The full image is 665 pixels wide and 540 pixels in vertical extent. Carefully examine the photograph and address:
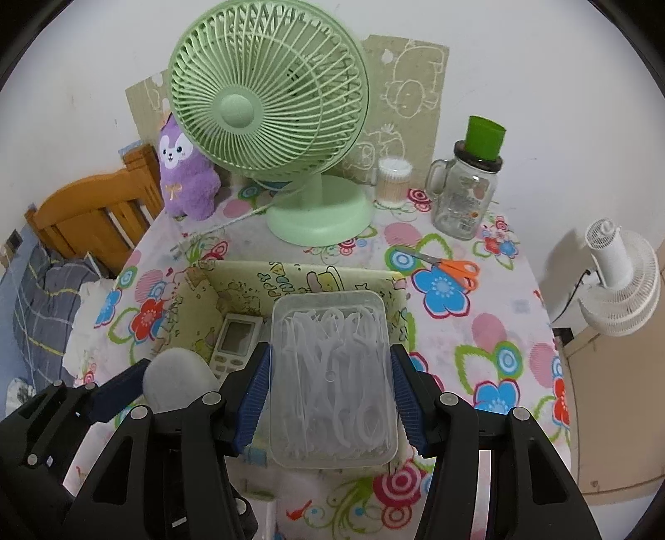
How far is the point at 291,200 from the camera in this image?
38.6 cm

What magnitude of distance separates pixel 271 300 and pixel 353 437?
166 millimetres

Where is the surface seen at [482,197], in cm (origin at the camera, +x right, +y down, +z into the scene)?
(20.8, -12.0, 29.3)

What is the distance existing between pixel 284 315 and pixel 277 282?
3.80 inches

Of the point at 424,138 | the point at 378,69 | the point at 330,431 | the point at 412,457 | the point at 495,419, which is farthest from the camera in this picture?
the point at 424,138

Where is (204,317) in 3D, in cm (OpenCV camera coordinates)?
(-12.8, 3.4, 23.5)

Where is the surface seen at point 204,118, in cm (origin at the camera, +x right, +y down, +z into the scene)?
(-12.3, -16.2, 18.8)

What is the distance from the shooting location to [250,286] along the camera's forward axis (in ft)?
0.760

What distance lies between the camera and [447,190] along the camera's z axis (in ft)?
1.055

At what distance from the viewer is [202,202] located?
39.6 cm

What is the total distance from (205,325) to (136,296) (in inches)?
8.00

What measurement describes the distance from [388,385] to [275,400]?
0.180ft

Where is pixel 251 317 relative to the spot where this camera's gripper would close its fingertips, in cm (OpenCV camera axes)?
(-8.7, 0.0, 13.7)

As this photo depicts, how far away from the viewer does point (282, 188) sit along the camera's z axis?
423 millimetres

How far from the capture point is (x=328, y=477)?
190 mm

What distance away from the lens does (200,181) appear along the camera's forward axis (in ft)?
1.218

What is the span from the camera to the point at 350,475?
0.190m

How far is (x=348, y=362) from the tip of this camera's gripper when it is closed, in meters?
0.012

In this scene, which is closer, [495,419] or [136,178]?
[495,419]

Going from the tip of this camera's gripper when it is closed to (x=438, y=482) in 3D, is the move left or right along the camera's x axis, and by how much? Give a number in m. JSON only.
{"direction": "right", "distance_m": 0.025}

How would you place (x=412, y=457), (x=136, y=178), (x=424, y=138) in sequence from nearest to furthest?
(x=412, y=457)
(x=424, y=138)
(x=136, y=178)

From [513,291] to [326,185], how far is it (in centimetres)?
34.5

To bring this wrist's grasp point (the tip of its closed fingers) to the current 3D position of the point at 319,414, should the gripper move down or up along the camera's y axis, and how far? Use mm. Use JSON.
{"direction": "down", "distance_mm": 24}

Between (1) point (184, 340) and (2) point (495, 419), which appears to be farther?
(1) point (184, 340)

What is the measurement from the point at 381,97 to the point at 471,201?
22.0 cm

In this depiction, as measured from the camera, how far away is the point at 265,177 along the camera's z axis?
10.83 inches

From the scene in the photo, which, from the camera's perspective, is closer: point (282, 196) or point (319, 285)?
point (319, 285)
